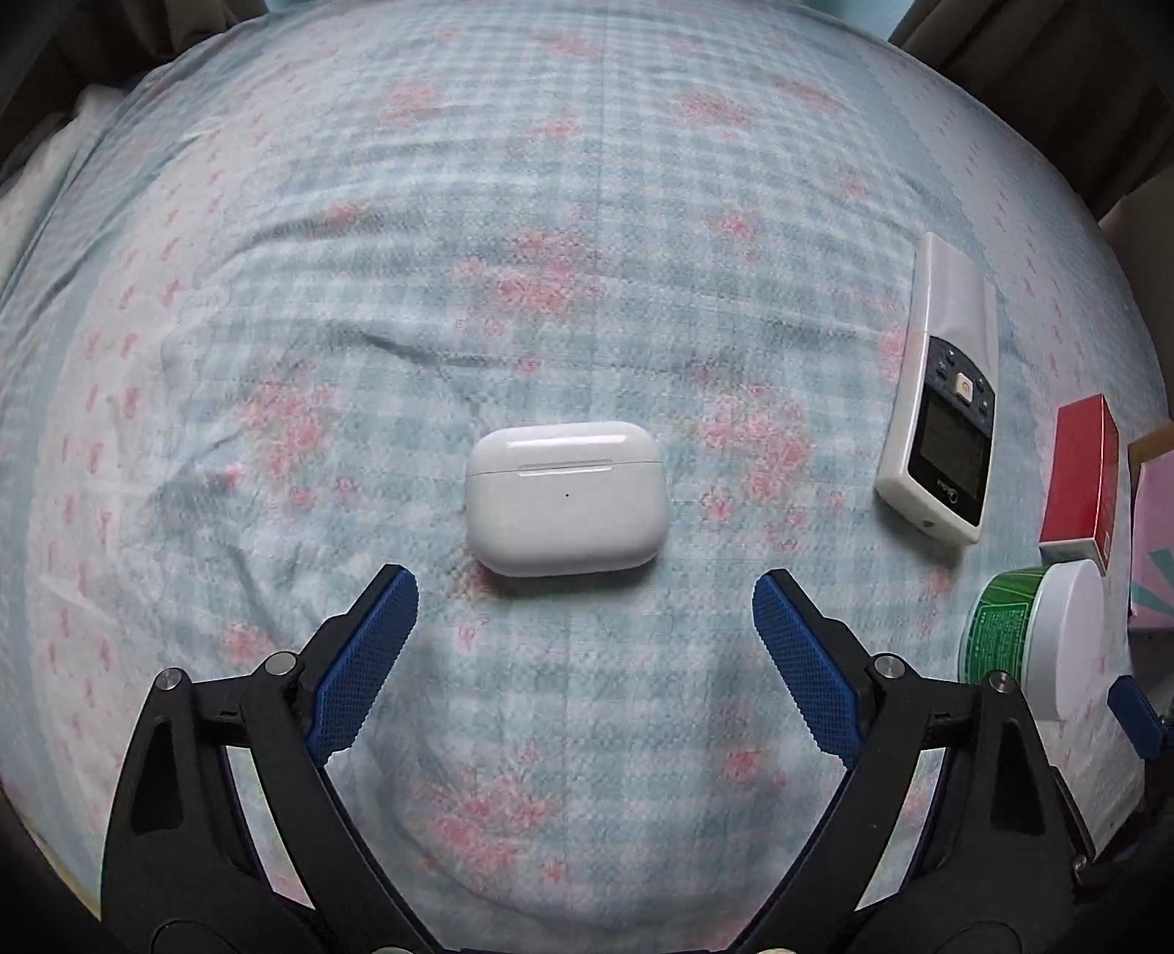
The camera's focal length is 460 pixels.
**Question:** Determine the physical width of the white earbud case. Measure in cm.
**Answer:** 5.7

**Question:** Check which of the remote and the bedsheet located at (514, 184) is farther from the camera.
**Answer:** bedsheet

**Question:** Looking at this photo, what's the depth of the white earbud case, in cm?
**Answer:** 12.3

